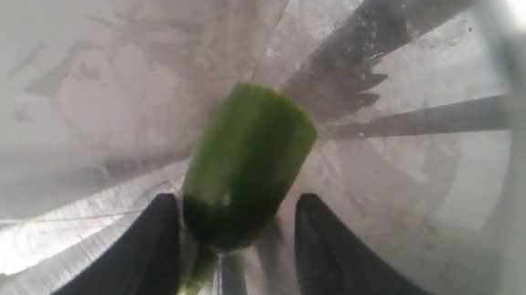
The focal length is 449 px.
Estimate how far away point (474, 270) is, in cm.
15.0
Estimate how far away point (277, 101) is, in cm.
11.8
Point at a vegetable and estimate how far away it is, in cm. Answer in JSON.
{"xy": [247, 165], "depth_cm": 11.4}
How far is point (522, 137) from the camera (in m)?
0.162
